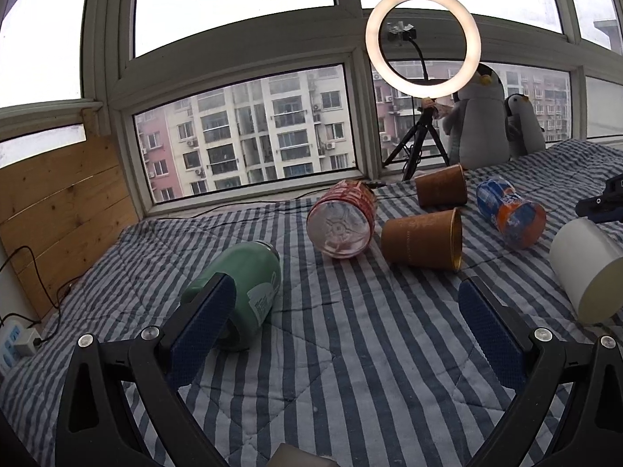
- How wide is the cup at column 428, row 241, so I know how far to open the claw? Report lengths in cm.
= 5.6
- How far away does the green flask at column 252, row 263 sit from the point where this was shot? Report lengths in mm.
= 240
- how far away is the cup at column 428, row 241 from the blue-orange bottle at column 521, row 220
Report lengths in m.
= 0.126
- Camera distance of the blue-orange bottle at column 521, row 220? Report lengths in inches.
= 10.8
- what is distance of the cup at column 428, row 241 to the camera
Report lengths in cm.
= 26.3
